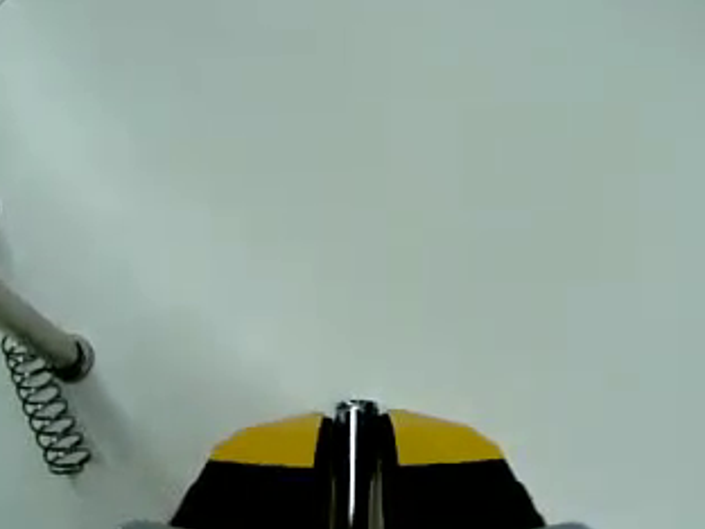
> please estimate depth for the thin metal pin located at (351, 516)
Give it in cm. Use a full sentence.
The thin metal pin located at (351, 516) is at a depth of 10.1 centimetres.
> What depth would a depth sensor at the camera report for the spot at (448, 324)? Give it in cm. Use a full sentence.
The range from the camera to the spot at (448, 324) is 14.2 centimetres.
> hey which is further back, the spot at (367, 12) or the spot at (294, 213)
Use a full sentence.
Between the spot at (367, 12) and the spot at (294, 213), the object deeper in the scene is the spot at (367, 12).
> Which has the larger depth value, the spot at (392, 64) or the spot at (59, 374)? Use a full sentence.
Of the spot at (392, 64) and the spot at (59, 374), the camera is farther from the spot at (392, 64).
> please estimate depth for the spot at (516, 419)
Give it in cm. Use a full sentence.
The range from the camera to the spot at (516, 419) is 12.6 centimetres.
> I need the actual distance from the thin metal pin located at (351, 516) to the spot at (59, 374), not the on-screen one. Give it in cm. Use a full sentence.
The real-world distance between the thin metal pin located at (351, 516) and the spot at (59, 374) is approximately 10.2 centimetres.
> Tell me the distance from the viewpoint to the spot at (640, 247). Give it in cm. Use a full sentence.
The estimated depth of the spot at (640, 247) from the camera is 14.9 centimetres.
